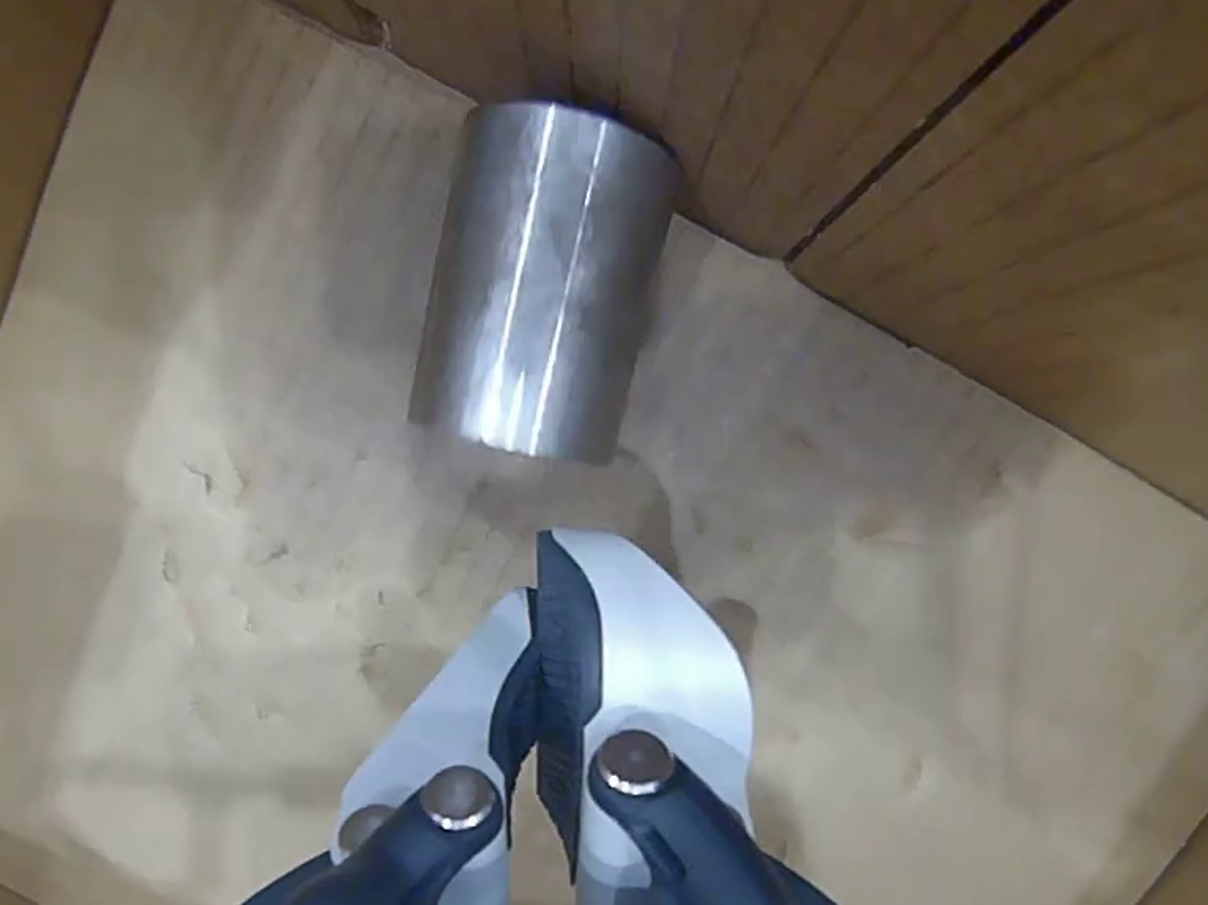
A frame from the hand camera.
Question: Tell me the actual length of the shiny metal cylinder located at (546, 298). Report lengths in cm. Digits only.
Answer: 5.3

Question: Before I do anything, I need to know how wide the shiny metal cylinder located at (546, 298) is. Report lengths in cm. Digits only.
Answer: 3.7

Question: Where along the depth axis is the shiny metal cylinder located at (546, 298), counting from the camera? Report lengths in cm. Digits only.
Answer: 11.8

